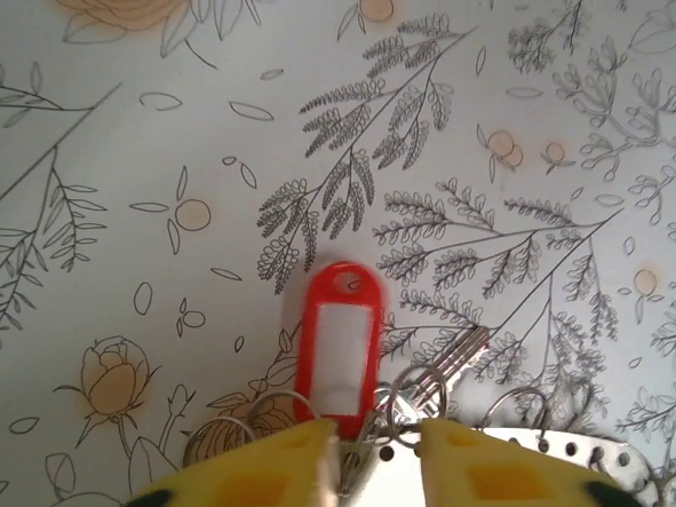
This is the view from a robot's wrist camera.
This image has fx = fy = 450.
**the 3d offset from hand to the keys at [340, 345] in hand frame
Give it in millimeters.**
Left by 10 millimeters; up by 1 millimeter; forward by 33 millimeters

**Question for the scene: gripper goes 60 millimeters ahead in its facing direction — is the small silvery key at [447, 367] still beyond it? Reply YES or NO.**
NO

**How far should the hand move laterally to line up with the small silvery key at [447, 367]? Give it in millimeters.**
Right by 21 millimeters

